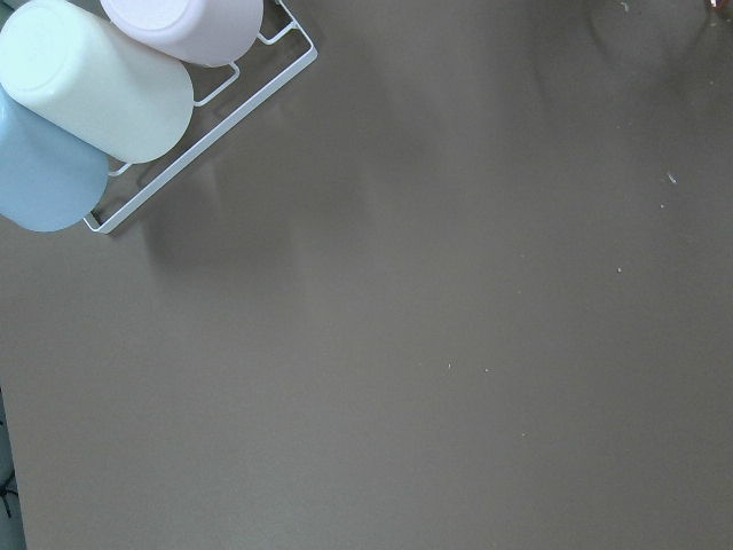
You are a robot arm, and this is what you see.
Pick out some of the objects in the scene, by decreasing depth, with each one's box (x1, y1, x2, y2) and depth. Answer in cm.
- blue plastic cup: [0, 87, 109, 231]; 31.0 cm
- white plastic cup: [0, 0, 194, 163]; 29.9 cm
- white plastic cup: [101, 0, 263, 66]; 28.0 cm

